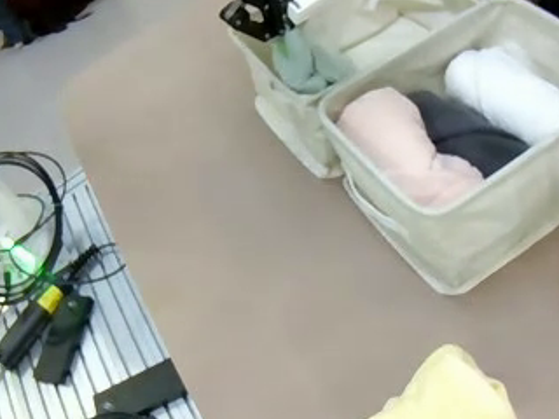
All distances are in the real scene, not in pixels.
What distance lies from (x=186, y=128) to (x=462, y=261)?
499mm

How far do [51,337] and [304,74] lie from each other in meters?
0.583

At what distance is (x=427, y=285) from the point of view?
0.647 metres

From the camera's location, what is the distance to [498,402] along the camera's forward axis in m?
0.488

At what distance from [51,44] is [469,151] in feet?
10.165

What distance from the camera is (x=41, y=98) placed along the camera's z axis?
2941mm

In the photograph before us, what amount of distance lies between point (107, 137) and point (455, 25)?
22.47 inches

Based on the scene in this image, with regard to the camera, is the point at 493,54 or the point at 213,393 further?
the point at 493,54

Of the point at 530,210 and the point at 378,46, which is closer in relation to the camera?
the point at 530,210

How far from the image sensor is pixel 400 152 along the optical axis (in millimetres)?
627

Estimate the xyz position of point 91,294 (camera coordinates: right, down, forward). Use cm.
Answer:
(-31.1, 13.5, 100.8)

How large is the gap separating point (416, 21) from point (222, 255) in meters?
0.453

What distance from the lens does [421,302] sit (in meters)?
0.638

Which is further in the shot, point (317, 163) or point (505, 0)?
point (317, 163)

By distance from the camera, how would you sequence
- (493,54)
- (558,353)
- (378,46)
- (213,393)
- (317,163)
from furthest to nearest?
(378,46) → (317,163) → (493,54) → (213,393) → (558,353)

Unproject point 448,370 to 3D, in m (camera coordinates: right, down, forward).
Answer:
(0.141, 0.135, 0.508)

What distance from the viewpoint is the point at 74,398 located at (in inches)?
35.09

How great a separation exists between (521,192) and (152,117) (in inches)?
24.10

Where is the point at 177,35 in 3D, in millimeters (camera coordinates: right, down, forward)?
(-187, -314, 1111)

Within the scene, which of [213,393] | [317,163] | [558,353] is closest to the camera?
[558,353]

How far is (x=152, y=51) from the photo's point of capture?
43.52 inches

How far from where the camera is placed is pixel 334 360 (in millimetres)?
631

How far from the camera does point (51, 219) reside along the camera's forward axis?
1.092 meters
